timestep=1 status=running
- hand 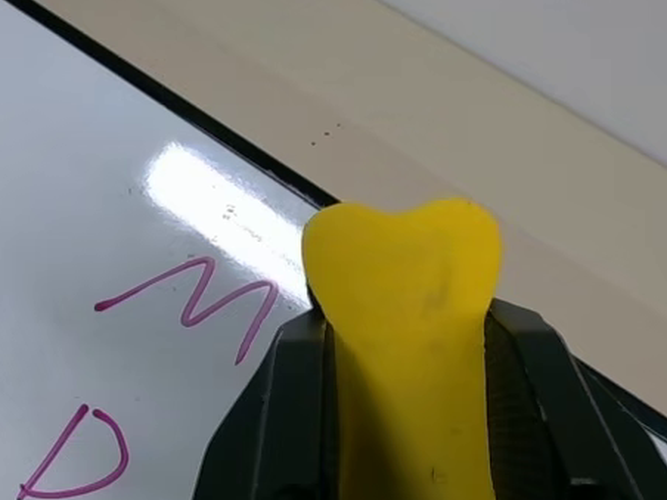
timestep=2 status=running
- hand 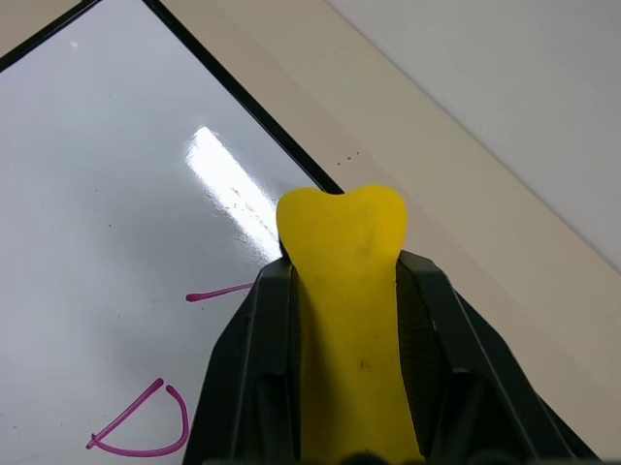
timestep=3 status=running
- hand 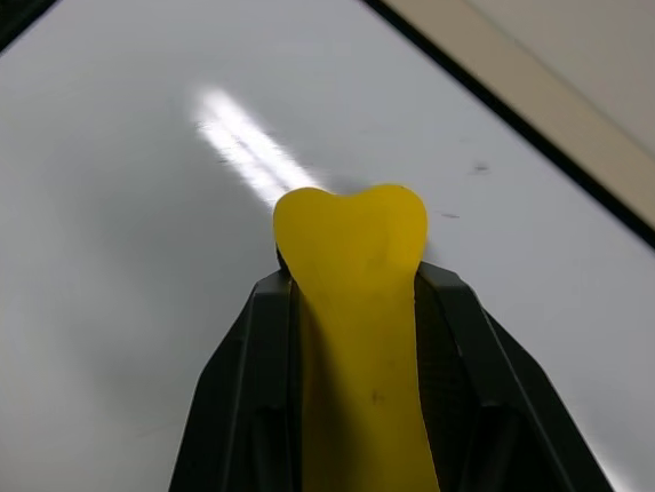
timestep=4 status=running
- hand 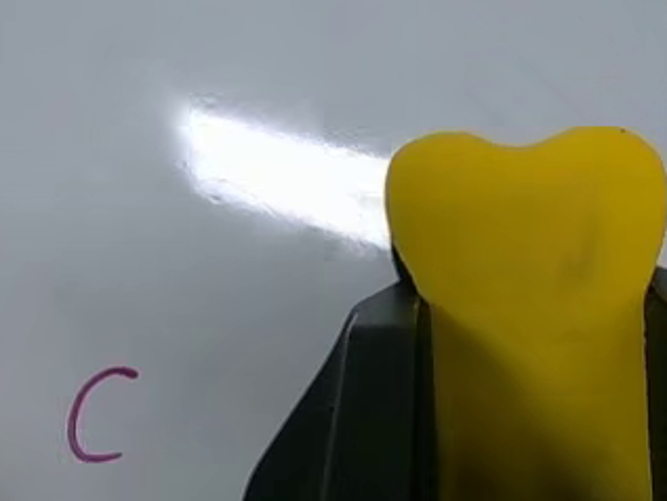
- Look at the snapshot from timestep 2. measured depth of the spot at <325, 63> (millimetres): 144
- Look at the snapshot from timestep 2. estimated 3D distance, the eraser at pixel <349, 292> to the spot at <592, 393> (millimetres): 87
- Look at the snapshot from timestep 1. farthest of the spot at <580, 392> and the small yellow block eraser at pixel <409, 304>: small yellow block eraser at pixel <409, 304>
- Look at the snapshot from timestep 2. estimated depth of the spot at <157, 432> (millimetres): 114
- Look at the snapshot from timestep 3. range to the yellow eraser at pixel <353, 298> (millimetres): 89
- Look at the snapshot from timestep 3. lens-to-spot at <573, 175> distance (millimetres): 122
